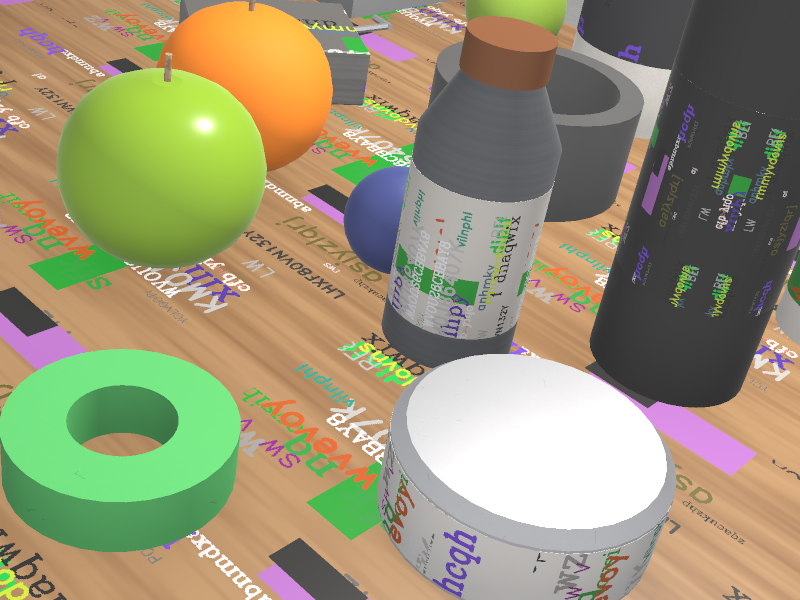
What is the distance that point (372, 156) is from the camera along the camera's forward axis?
21.40 inches

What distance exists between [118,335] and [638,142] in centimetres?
32.3

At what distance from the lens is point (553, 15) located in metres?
0.657

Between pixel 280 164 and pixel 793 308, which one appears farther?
pixel 280 164

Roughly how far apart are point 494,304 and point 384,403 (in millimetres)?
52

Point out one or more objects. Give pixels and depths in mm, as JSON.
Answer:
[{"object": "can", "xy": [523, 481], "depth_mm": 313}, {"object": "hex key", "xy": [375, 27], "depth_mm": 682}]

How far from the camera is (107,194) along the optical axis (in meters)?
0.394

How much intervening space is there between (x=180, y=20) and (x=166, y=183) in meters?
0.243

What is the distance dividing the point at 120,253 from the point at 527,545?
19.4cm

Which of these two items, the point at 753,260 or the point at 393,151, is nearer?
the point at 753,260

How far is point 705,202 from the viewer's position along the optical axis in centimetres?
37.3

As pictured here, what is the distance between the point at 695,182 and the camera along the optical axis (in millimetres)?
372

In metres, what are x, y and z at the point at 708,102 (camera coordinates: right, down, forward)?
(0.098, -0.062, 0.360)

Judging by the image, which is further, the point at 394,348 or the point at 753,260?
the point at 394,348

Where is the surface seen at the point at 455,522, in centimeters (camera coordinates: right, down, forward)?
(1.5, 5.9, 30.4)

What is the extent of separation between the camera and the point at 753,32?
34.3cm

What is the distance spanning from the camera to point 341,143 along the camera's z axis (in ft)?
1.804

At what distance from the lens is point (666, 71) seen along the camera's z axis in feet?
1.941
